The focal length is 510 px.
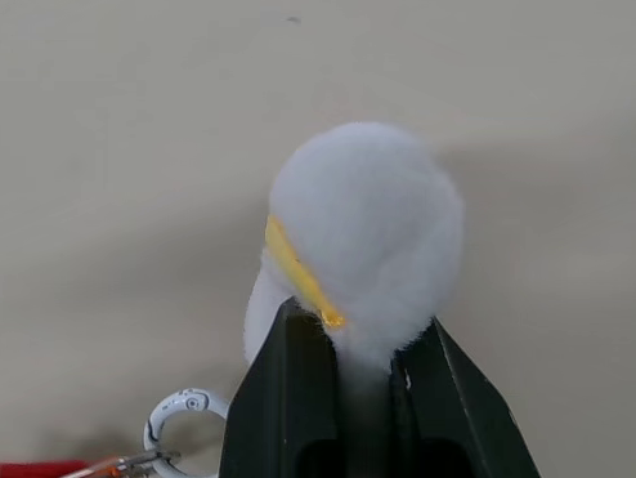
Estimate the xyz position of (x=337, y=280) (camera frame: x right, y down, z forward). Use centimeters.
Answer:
(0.3, 0.6, 7.1)

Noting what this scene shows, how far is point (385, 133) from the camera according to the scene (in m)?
0.077

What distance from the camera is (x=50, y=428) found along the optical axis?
0.122 m

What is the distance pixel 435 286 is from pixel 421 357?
1.0 centimetres

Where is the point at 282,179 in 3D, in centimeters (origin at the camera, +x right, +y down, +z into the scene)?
(-0.6, -0.9, 7.9)

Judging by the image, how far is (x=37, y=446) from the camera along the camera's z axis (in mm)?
120

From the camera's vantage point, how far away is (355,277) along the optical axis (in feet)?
0.232

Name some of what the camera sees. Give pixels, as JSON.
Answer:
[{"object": "metal ring", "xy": [183, 420]}]

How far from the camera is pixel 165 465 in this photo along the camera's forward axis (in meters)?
0.107

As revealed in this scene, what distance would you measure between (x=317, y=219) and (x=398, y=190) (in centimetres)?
1.2

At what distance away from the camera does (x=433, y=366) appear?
6.7cm

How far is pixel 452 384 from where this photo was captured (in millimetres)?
66

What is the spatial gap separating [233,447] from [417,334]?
2.9cm

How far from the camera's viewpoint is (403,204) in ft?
0.235
